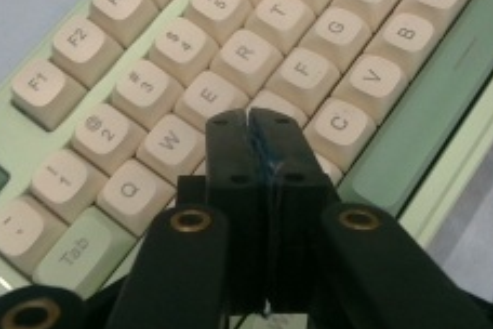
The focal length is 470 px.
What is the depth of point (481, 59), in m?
0.140
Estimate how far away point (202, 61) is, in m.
0.150
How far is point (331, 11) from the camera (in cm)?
15.0
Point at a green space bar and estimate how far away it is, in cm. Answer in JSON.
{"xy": [390, 167], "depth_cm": 13.2}
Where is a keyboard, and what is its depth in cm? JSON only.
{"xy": [377, 27], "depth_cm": 15.2}
